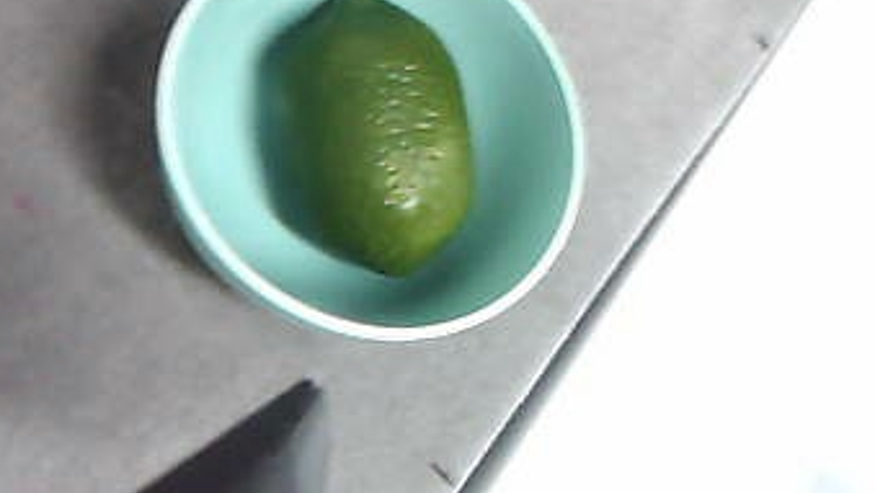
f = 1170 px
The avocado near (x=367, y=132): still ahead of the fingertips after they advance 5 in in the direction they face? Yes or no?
Yes

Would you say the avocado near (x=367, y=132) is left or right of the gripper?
Left

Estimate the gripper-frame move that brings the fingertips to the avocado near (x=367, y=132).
Left: 6.9 cm / down: 4.4 cm / forward: 20.0 cm

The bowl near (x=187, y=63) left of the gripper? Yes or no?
Yes

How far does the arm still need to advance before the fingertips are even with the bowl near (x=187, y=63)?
19.7 cm

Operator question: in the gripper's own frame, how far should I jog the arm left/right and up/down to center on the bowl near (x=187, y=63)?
Left: 11.5 cm / down: 2.3 cm

